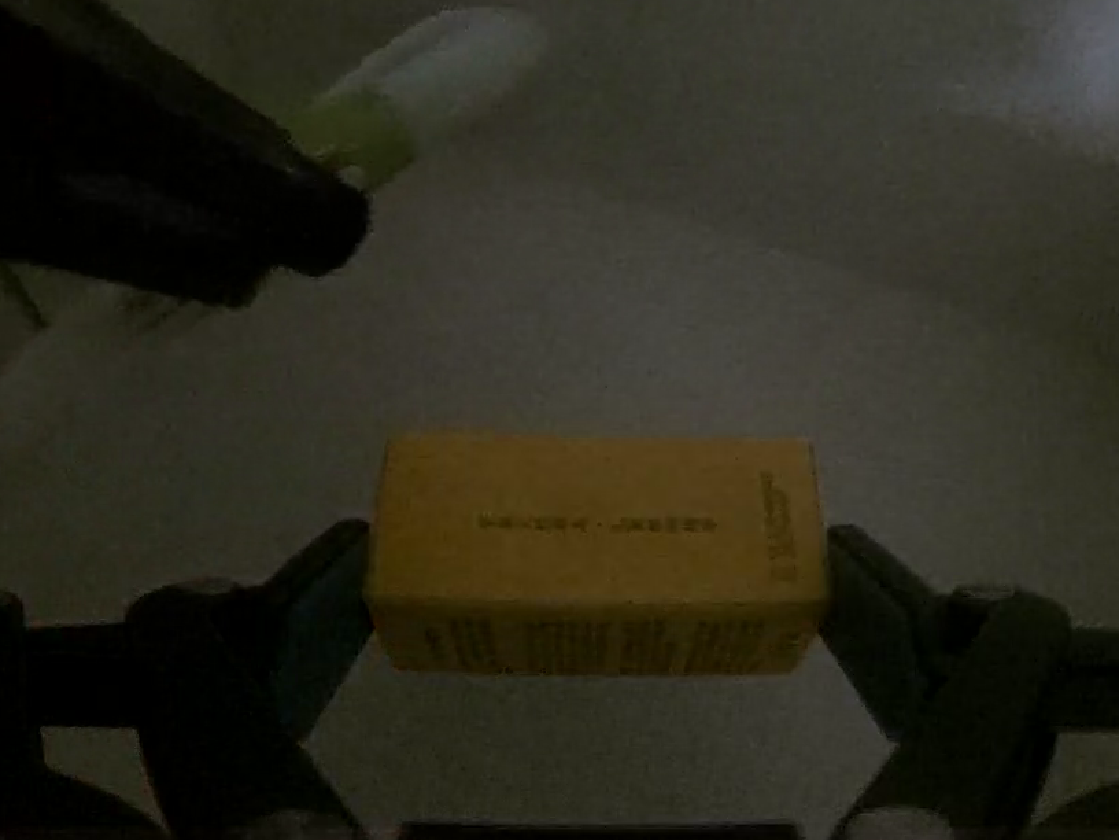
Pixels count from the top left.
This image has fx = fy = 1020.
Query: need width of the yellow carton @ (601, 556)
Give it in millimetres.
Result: approx. 35 millimetres
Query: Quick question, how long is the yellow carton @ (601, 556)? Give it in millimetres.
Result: approx. 62 millimetres
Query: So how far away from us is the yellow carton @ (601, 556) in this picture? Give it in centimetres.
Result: approx. 13.3 centimetres
